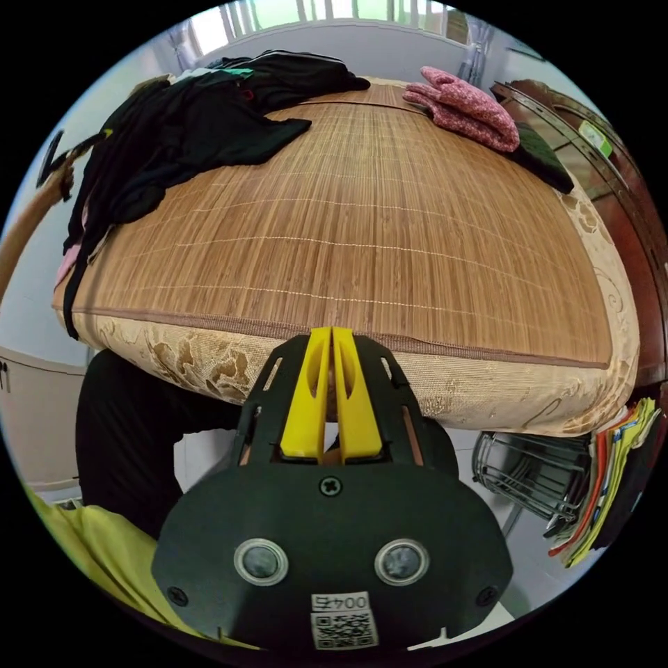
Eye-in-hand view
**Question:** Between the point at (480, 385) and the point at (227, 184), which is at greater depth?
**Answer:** the point at (227, 184)

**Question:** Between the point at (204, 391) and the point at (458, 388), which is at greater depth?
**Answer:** the point at (204, 391)

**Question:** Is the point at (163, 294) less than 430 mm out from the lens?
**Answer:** yes

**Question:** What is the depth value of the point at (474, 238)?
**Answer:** 229 mm

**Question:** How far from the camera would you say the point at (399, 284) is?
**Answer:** 214 mm

